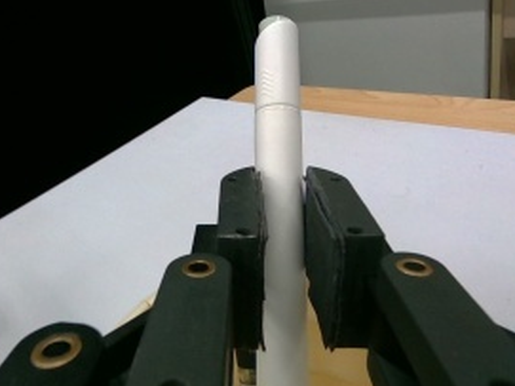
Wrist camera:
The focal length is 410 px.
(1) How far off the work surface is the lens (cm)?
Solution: 18.3 centimetres
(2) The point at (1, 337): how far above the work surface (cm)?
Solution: 0.0 centimetres
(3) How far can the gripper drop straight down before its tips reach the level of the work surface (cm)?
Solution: 11.9 centimetres
